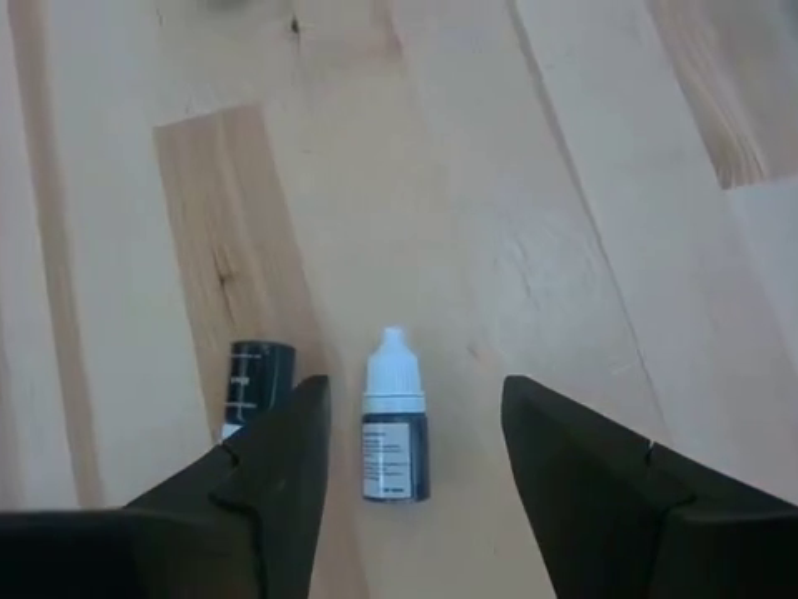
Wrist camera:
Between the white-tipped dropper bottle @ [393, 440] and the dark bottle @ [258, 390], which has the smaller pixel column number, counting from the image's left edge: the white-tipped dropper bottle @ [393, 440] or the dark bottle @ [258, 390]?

the dark bottle

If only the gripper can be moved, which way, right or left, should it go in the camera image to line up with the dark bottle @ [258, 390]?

left

